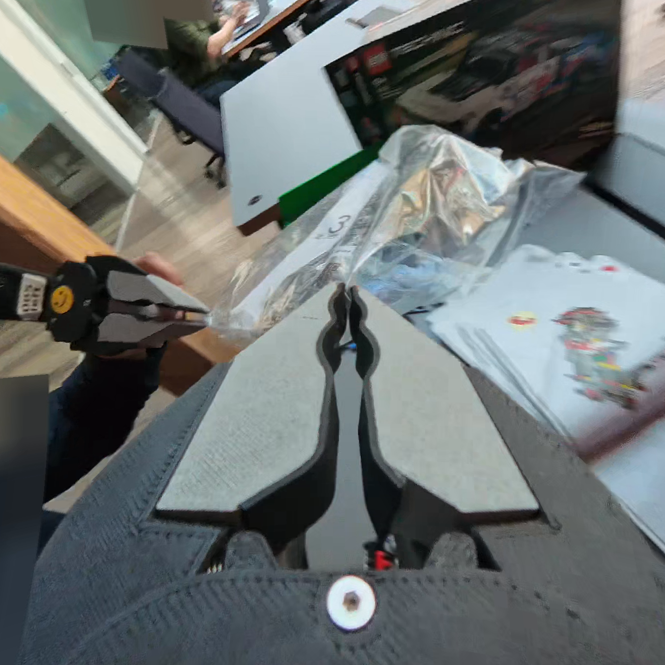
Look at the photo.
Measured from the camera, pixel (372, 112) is 0.747 m away.
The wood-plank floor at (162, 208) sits 3.811 m from the camera.
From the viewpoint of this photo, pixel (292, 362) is 0.097 m away.
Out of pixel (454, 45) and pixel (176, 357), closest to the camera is pixel (454, 45).
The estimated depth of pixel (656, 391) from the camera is 0.377 m.
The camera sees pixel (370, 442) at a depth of 0.077 m.
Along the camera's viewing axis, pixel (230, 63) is 2.739 m out.
